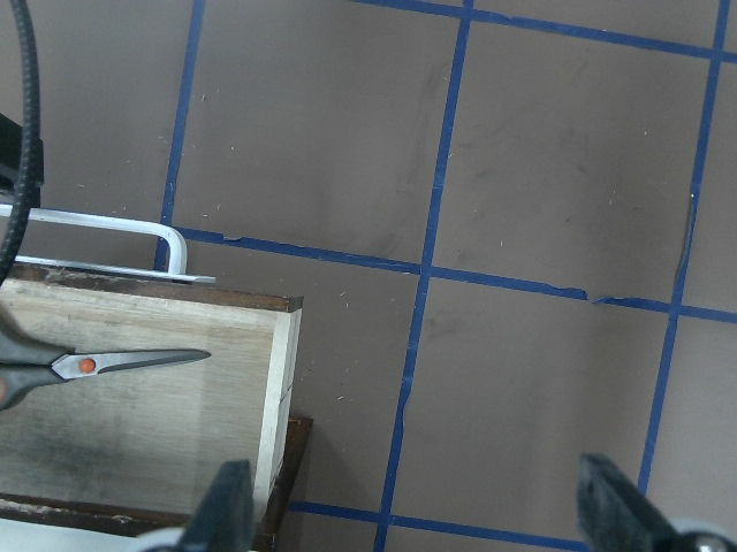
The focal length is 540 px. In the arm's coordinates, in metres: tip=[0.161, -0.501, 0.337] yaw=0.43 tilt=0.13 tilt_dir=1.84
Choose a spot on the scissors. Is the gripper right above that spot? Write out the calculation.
Scissors: at (31, 362)
Spot straight below the gripper: (379, 349)
Gap right in the image ≈ -0.212 m
Gap up in the image ≈ 0.016 m (as if seen from straight overhead; perspective puts the point's pixel below the landing spot)
Image right, in the arm's axes = (cos(yaw), sin(yaw)) = (cos(0.43), sin(0.43)) = (0.909, 0.417)
Image up, in the arm's axes = (-sin(yaw), cos(yaw)) = (-0.417, 0.909)
Move = gap right × image right + gap up × image up = -0.212 × (0.909, 0.417) + 0.016 × (-0.417, 0.909) = (-0.199, -0.074) m
New position = tip + move = (0.161, -0.501) + (-0.199, -0.074) = (-0.038, -0.575) m
Length of the move = √((-0.199)² + (-0.074)²) = 0.212 m
Lined up (within 0.02 m)? 0.212 ≥ 0.02, so no
